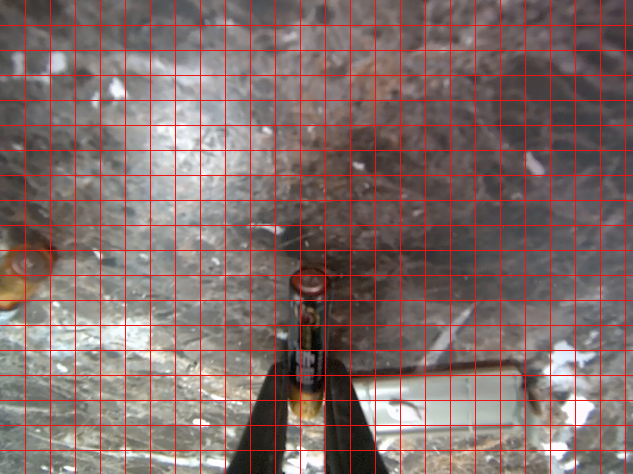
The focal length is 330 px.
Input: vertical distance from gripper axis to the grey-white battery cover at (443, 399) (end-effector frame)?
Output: down: 0.9cm
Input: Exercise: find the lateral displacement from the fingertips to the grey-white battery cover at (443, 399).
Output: right: 4.3cm
